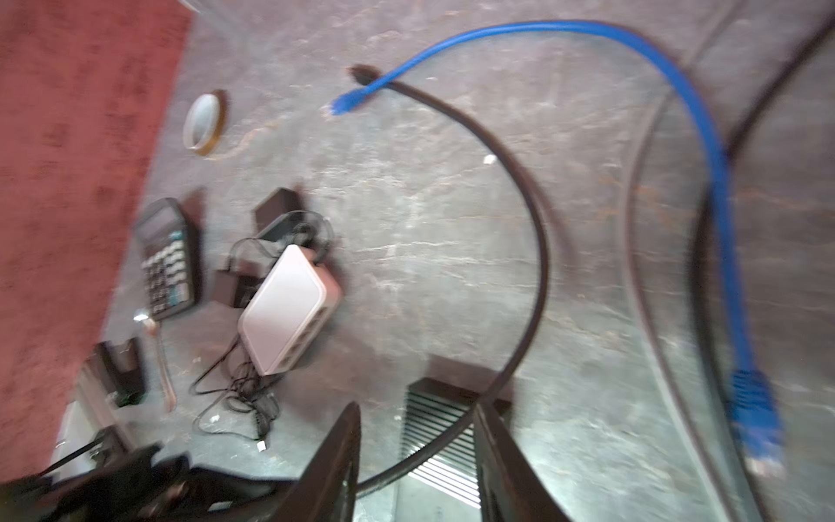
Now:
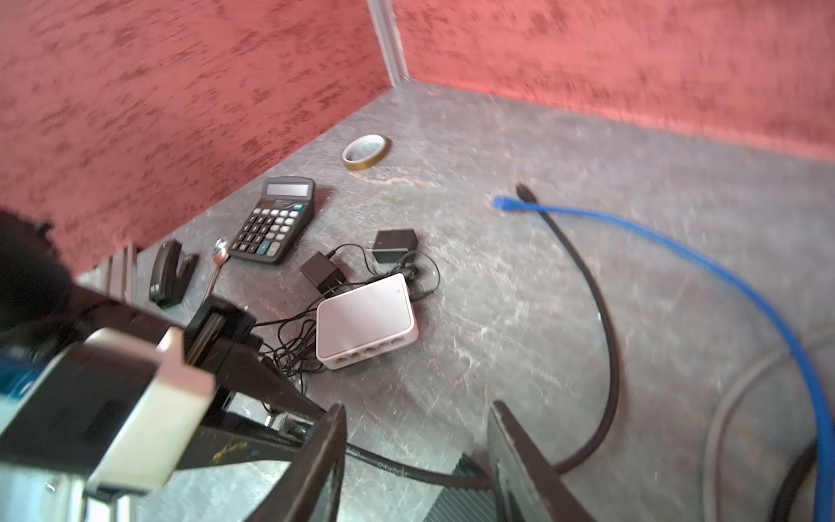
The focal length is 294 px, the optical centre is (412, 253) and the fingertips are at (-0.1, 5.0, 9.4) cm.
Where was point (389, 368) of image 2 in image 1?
[333, 338]
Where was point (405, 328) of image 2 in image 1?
[318, 297]
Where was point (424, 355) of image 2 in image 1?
[353, 307]
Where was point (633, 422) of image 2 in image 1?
[552, 255]
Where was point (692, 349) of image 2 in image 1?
[583, 140]
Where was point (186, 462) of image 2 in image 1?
out of view
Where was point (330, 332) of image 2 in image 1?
[263, 341]
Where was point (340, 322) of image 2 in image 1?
[265, 327]
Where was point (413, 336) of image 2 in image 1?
[333, 297]
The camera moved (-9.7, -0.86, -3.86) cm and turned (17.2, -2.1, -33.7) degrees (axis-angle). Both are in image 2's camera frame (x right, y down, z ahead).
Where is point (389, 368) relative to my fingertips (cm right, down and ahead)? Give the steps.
In image 1: (333, 338)
Lens distortion: small
With the camera's turn undone = (333, 338) rotated by (-17.2, 2.1, 33.7) degrees = (272, 373)
Disparity in x = 272 − 389 = -117 px
Pixels from centre = 272 − 412 = -140 px
Depth = (focal length × move right − pixels from centre × move ahead) ÷ disparity = (294 × (-9.7) − (-140) × (-3.86)) ÷ (-117) = (-2851.8 − 540.4) ÷ (-117) = -3392.2 ÷ (-117) = 29.0 cm
Right of the camera ≈ -2.2 cm
Down from the camera ≈ 10.7 cm
From the fingertips = (right, down, depth) − fingertips = (-2.2, 10.7, 29.0) − (-0.1, 5.0, 9.4) = (-2.1, 5.7, 19.6) cm
Between the fingers? no
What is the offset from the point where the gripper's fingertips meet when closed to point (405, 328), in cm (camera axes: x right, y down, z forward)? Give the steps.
In image 1: (318, 297)
Lens distortion: small
With the camera's turn undone = (318, 297) rotated by (-17.2, 2.1, 33.7) degrees = (289, 325)
Disparity in x = 289 − 405 = -116 px
Pixels from centre = 289 − 412 = -123 px
Depth = (focal length × move right − pixels from centre × move ahead) ÷ disparity = (294 × (-9.7) − (-123) × (-3.86)) ÷ (-116) = (-2851.8 − 474.78) ÷ (-116) = -3326.58 ÷ (-116) = 28.7 cm
Right of the camera ≈ -0.7 cm
Down from the camera ≈ 6.8 cm
From the fingertips = (right, down, depth) − fingertips = (-0.7, 6.8, 28.7) − (-0.1, 5.0, 9.4) = (-0.6, 1.8, 19.3) cm
Between the fingers? no
